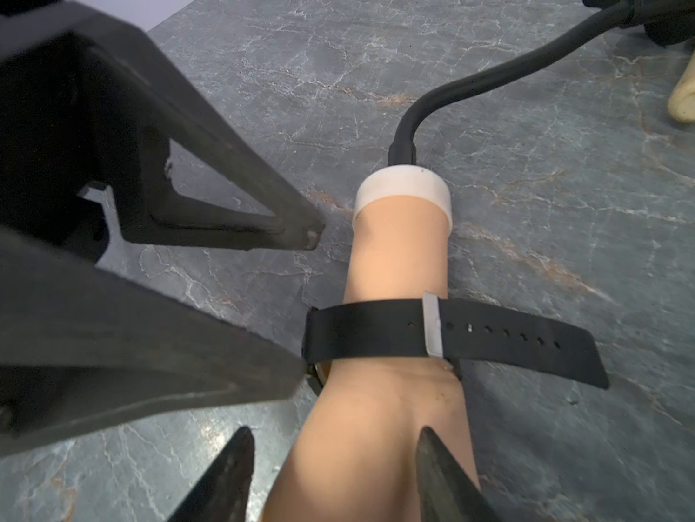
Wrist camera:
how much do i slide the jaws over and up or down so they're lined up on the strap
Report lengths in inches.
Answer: right 0.4 and up 1.0
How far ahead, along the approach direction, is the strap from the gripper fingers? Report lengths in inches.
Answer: 0.8
